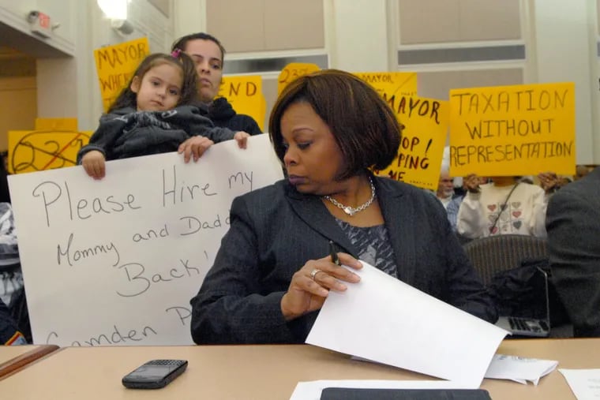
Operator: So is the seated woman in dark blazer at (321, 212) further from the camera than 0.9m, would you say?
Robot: yes
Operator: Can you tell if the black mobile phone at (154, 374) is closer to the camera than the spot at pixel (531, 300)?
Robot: yes
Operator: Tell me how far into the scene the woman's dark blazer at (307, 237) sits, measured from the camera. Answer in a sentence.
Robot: I'd say 1.52m.
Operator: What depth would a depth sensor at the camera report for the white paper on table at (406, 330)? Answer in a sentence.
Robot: The camera is 1.27m from the white paper on table at (406, 330).
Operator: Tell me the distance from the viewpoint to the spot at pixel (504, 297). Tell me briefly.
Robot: Depth: 2.03m.
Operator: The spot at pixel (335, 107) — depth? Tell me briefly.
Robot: Looks like 1.56m.
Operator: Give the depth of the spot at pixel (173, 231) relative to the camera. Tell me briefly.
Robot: 2.02m, roughly.
